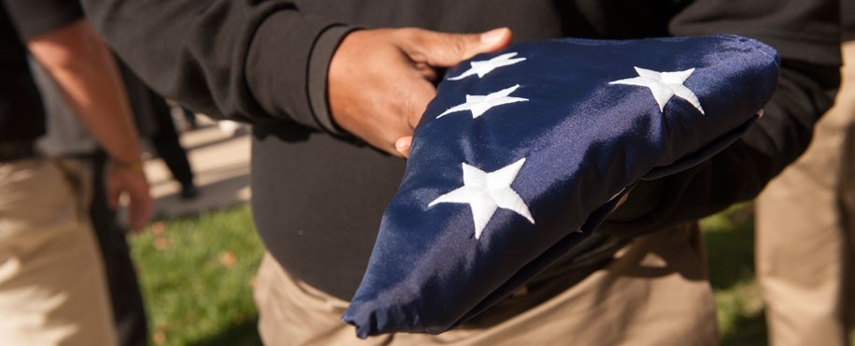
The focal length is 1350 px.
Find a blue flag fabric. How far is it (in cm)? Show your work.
Position in the image: (544, 163)
Edges: (346, 312), (749, 39)
Span in the image = √((749 - 346)² + (312 - 39)²) = 487 px
Physical span ≈ 35.0 cm
Distance = focal length × physical span / span in the image = 1350 × 35.0 / 487 = 97.0 cm
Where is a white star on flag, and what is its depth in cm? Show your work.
Position in the image: (488, 194)
Edges: (428, 204), (516, 192)
Span in the image = √((516 - 428)² + (204 - 192)²) = 89 px
Physical span ≈ 6.1 cm
Distance = focal length × physical span / span in the image = 1350 × 6.1 / 89 = 92.5 cm
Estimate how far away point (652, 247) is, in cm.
124.7
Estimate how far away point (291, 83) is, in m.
1.14
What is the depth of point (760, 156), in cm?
117.3
